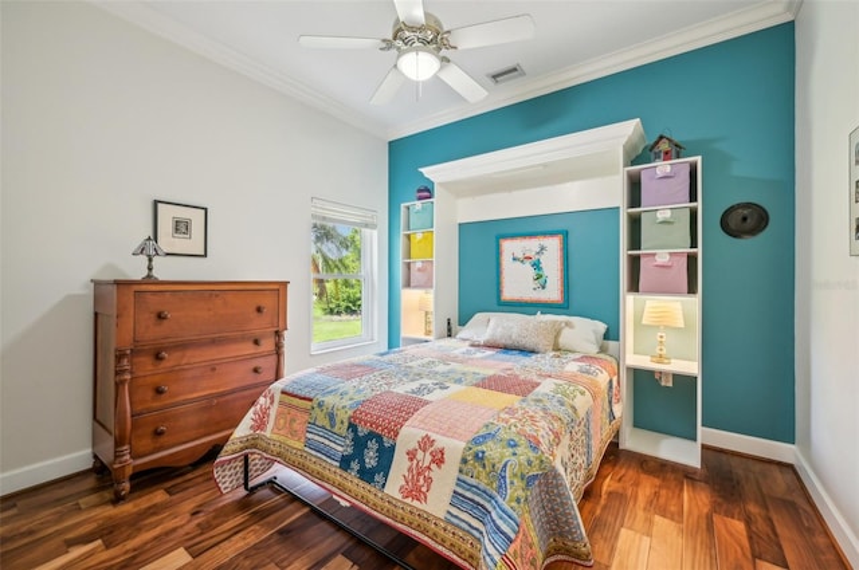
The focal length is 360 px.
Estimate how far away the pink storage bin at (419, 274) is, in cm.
374.8
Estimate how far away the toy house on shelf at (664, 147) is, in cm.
247.1
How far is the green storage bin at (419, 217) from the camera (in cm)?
368.4
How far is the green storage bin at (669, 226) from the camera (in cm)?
238.5
